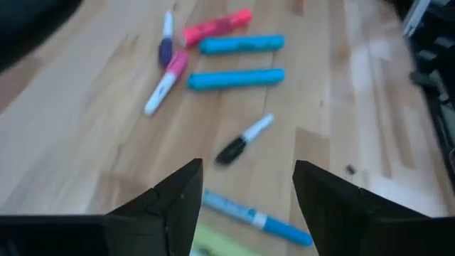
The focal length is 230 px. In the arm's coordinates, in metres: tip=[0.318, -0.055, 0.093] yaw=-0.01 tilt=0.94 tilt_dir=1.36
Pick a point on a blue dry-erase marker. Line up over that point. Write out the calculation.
Blue dry-erase marker: pixel (215, 202)
Spot straight below the gripper: (209, 216)
Gap right in the image ≈ 0.003 m
Gap up in the image ≈ 0.010 m
Image right, in the arm's axes = (cos(yaw), sin(yaw)) = (cos(-0.01), sin(-0.01)) = (1.000, -0.010)
Image up, in the arm's axes = (-sin(yaw), cos(yaw)) = (0.010, 1.000)
Move = gap right × image right + gap up × image up = 0.003 × (1.000, -0.010) + 0.010 × (0.010, 1.000) = (0.003, 0.010) m
New position = tip + move = (0.318, -0.055) + (0.003, 0.010) = (0.321, -0.045) m
Distance to move = √(0.003² + 0.010²) = 0.010 m
Lined up before moving (within 0.02 m)? 0.010 < 0.02, so yes
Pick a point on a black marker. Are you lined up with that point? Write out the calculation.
Black marker: pixel (232, 150)
Spot straight below the gripper: (209, 216)
Gap right in the image ≈ 0.017 m
Gap up in the image ≈ 0.059 m
Image right, in the arm's axes = (cos(yaw), sin(yaw)) = (cos(-0.01), sin(-0.01)) = (1.000, -0.010)
Image up, in the arm's axes = (-sin(yaw), cos(yaw)) = (0.010, 1.000)
Move = gap right × image right + gap up × image up = 0.017 × (1.000, -0.010) + 0.059 × (0.010, 1.000) = (0.018, 0.059) m
New position = tip + move = (0.318, -0.055) + (0.018, 0.059) = (0.336, 0.004) m
Distance to move = √(0.018² + 0.059²) = 0.062 m
Lined up (within 0.02 m)? 0.062 ≥ 0.02, so no
